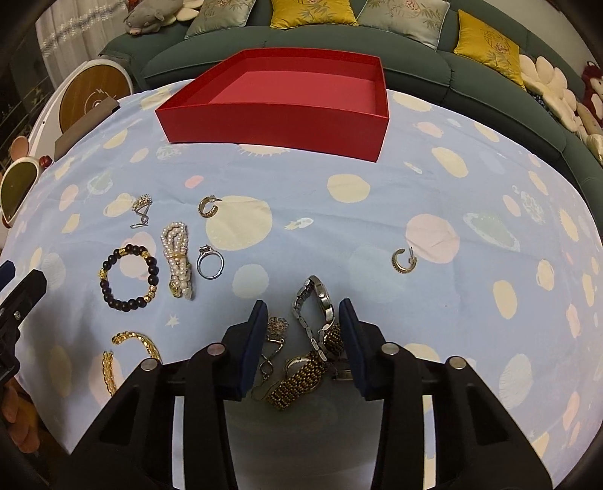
### The empty red box @ <271, 124> — depth?
(A) 18.6 cm
(B) 30.4 cm
(C) 81.4 cm
(D) 49.7 cm
(A)

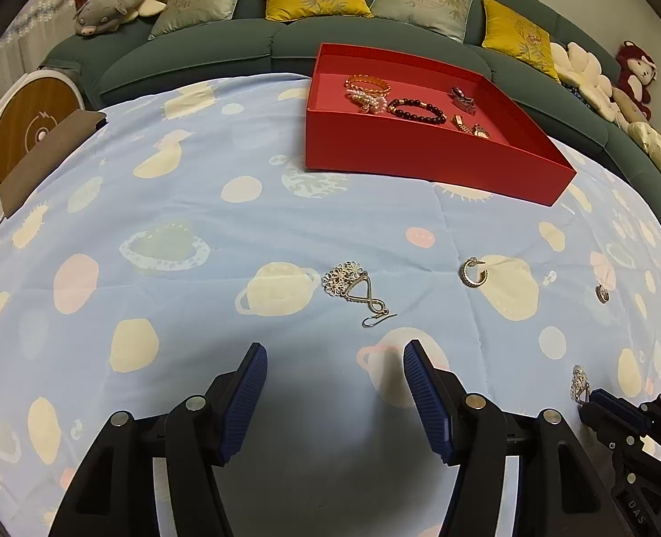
### Point <433, 194> — depth?
(A) 88.5 cm
(B) 190.4 cm
(C) 19.1 cm
(D) 41.1 cm
(C)

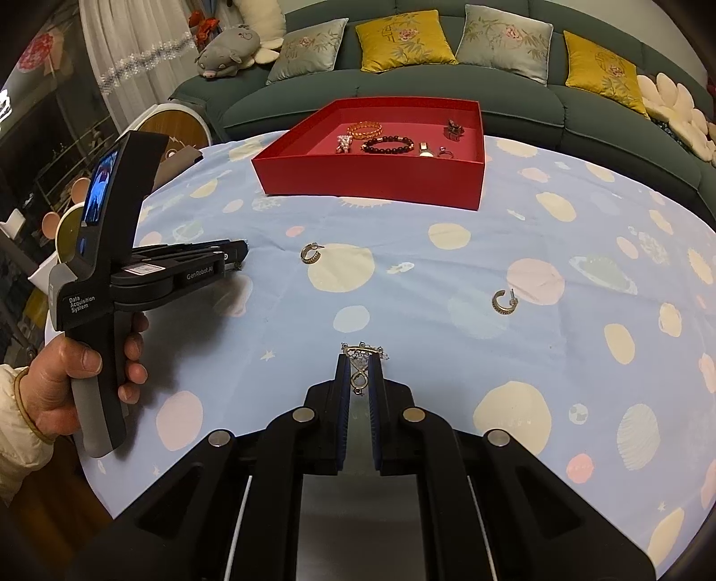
### Point <565, 335> — depth?
(A) 14.0 cm
(B) 9.8 cm
(C) 20.1 cm
(A)

